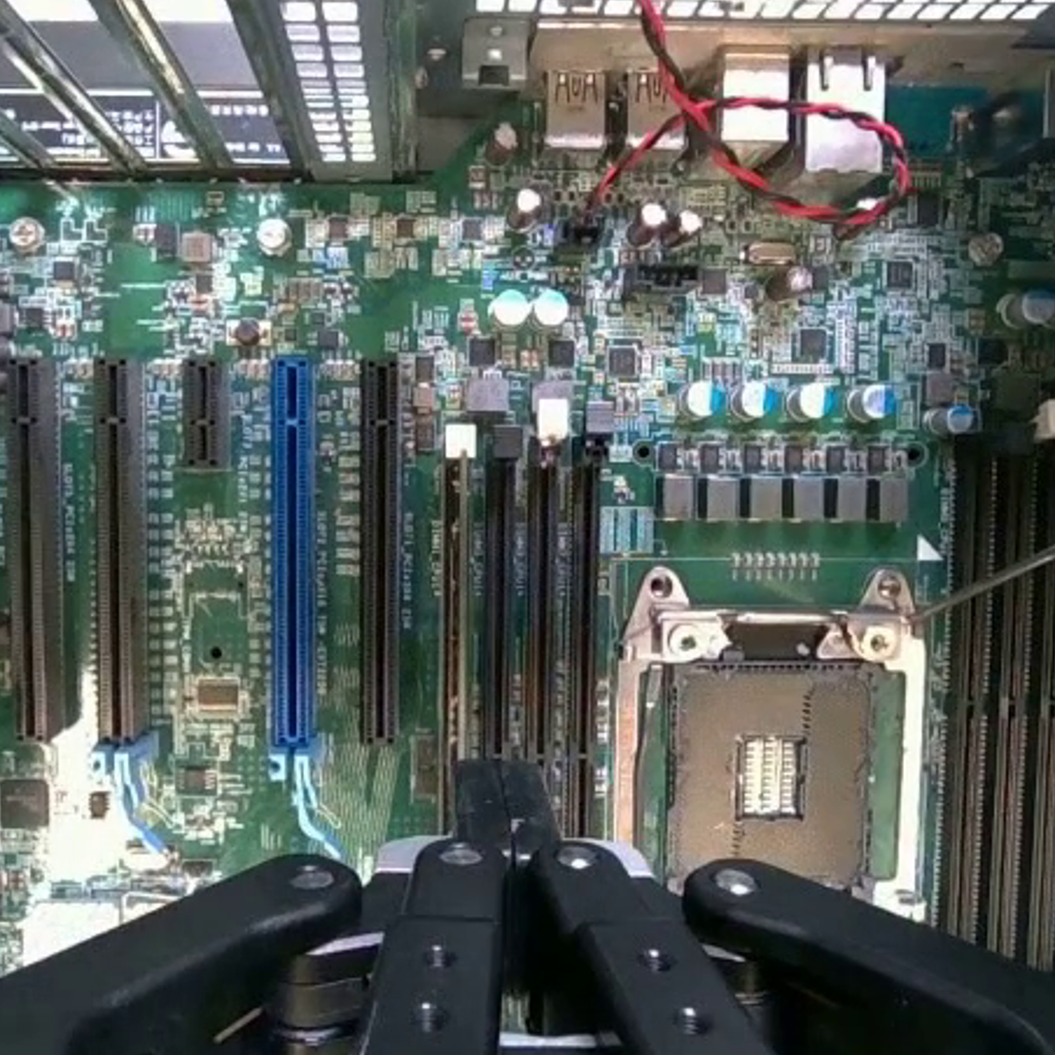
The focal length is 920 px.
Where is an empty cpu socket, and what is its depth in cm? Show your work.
Pixel: (769, 745)
Opposite edges: (615, 724), (906, 744)
Span in pixels = sqrt((906 - 615)**2 + (744 - 724)**2) = 292 px
Real span ~ 7.4 cm
Depth = focal length * real span / span in pixels = 920 * 7.4 / 292 = 23.3 cm
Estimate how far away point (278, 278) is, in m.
0.22
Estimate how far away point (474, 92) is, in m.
0.21
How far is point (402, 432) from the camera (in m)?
0.22
